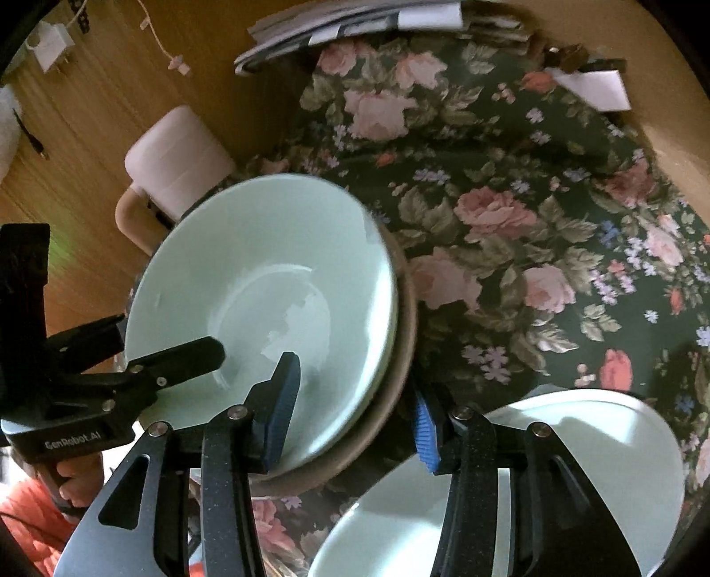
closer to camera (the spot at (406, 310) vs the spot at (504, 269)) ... the spot at (406, 310)
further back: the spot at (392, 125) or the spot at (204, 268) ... the spot at (392, 125)
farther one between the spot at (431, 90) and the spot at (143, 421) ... the spot at (431, 90)
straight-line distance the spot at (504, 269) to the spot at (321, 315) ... 114 millimetres
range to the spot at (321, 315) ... 139 millimetres
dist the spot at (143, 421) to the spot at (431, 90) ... 266 millimetres
